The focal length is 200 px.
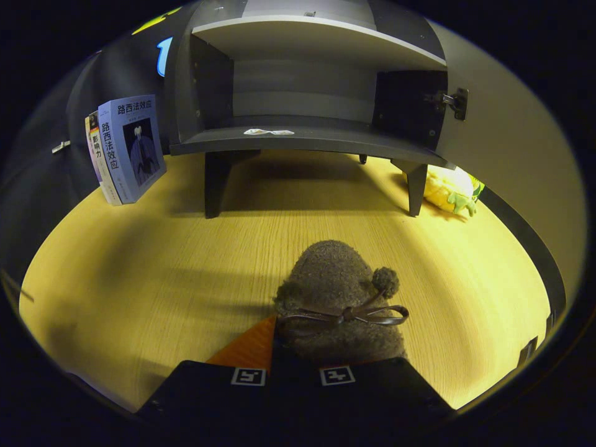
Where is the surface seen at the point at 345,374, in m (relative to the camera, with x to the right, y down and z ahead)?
(0.019, 0.067, 0.056)

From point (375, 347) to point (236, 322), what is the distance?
4.69 inches

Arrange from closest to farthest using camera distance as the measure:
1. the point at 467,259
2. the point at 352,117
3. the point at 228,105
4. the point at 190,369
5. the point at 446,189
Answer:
the point at 190,369 < the point at 467,259 < the point at 446,189 < the point at 228,105 < the point at 352,117

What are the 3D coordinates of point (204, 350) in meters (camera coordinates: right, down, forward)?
(-0.077, 0.119, 0.123)

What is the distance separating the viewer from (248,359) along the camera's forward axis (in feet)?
0.251

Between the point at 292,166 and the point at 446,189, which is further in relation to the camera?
the point at 292,166

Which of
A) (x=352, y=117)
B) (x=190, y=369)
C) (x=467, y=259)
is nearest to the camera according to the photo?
(x=190, y=369)

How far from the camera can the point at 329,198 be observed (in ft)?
1.073

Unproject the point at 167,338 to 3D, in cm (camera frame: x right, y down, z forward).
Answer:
(-11.6, 11.6, 12.5)

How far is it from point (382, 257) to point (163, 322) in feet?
0.810

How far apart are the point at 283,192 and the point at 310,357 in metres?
0.295

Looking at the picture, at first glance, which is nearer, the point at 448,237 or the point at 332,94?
the point at 448,237

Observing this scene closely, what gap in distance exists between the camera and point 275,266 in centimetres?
20.6

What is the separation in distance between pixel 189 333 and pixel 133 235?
8.22 inches

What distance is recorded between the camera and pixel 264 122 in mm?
289

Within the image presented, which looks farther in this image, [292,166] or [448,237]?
[292,166]

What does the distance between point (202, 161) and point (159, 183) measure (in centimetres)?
15.4

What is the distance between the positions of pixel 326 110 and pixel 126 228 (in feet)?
1.673

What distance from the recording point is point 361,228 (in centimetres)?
26.5

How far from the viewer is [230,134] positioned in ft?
0.692

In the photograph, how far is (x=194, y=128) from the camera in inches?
8.52

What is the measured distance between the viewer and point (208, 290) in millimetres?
176

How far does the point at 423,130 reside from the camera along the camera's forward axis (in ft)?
0.805
